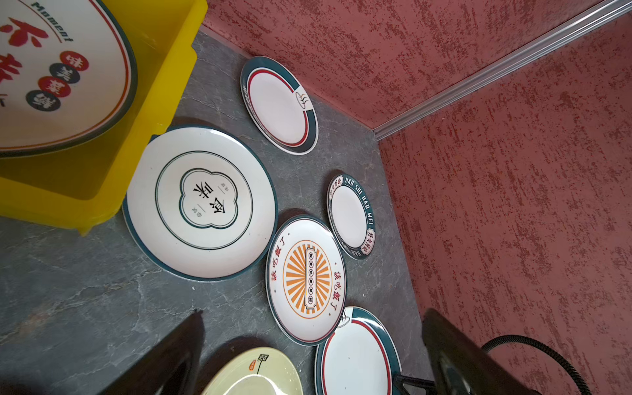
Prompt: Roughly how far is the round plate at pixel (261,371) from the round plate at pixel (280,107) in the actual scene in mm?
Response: 392 mm

